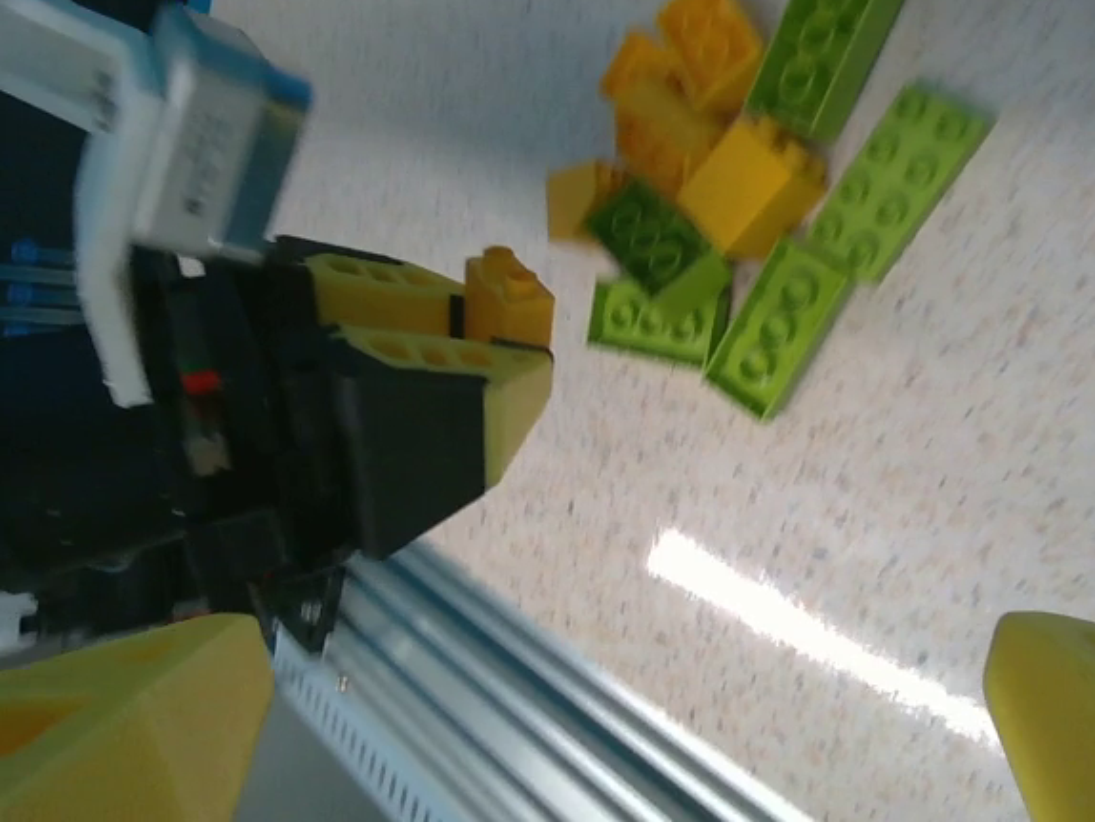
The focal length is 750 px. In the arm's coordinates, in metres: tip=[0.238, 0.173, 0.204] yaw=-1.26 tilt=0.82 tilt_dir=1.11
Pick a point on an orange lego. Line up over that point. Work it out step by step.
Orange lego: at (706, 25)
Where the gripper would land: (978, 508)
Offset right in the picture: about -0.083 m
Offset up in the picture: about 0.183 m
Picture right, in the arm's axes = (cos(yaw), sin(yaw)) = (cos(-1.26), sin(-1.26)) = (0.306, -0.952)
Picture up, in the arm's axes = (-sin(yaw), cos(yaw)) = (0.952, 0.306)
Move = offset right * picture right + offset up * picture up = -0.083 * (0.306, -0.952) + 0.183 * (0.952, 0.306) = (0.149, 0.135) m
Goal = tip + move = (0.238, 0.173) + (0.149, 0.135) = (0.387, 0.308) m
Length of the move = sqrt(0.149^2 + 0.135^2) = 0.201 m
Lined up already (within 0.02 m)? 0.201 >= 0.02, so no
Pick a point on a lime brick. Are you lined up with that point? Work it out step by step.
Lime brick: at (929, 134)
Where the gripper would land: (978, 508)
Offset right in the picture: about -0.006 m
Offset up in the picture: about 0.124 m
Picture right, in the arm's axes = (cos(yaw), sin(yaw)) = (cos(-1.26), sin(-1.26)) = (0.306, -0.952)
Picture up, in the arm's axes = (-sin(yaw), cos(yaw)) = (0.952, 0.306)
Move = offset right * picture right + offset up * picture up = -0.006 * (0.306, -0.952) + 0.124 * (0.952, 0.306) = (0.116, 0.044) m
Goal = tip + move = (0.238, 0.173) + (0.116, 0.044) = (0.354, 0.217) m
Length of the move = sqrt(0.116^2 + 0.044^2) = 0.124 m
Lined up (within 0.02 m)? 0.124 >= 0.02, so no
